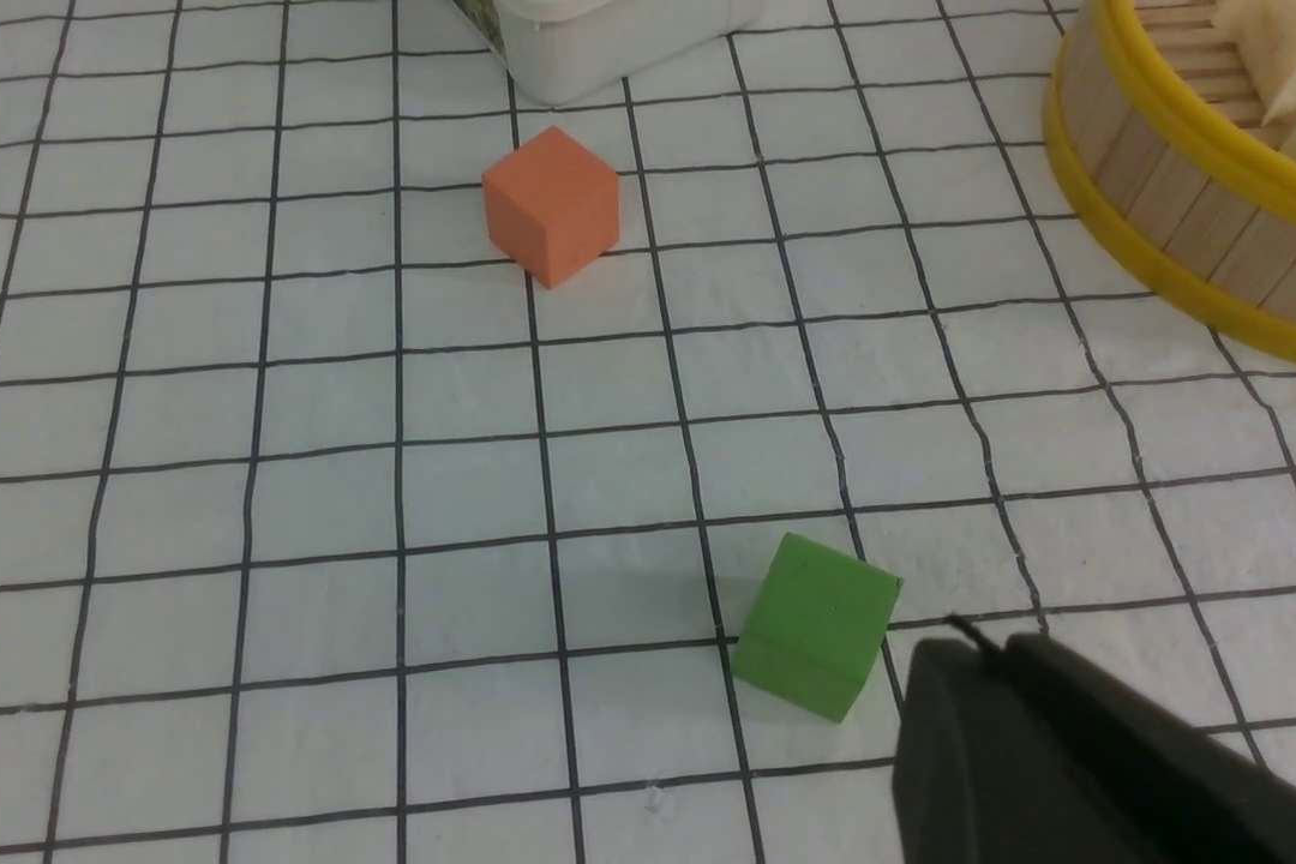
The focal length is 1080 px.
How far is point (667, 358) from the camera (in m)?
0.382
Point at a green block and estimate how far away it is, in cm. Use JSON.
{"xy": [811, 637], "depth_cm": 28.9}
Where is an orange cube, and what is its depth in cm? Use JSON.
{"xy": [550, 187], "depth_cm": 37.9}
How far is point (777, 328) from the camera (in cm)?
38.9
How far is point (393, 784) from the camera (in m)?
0.303
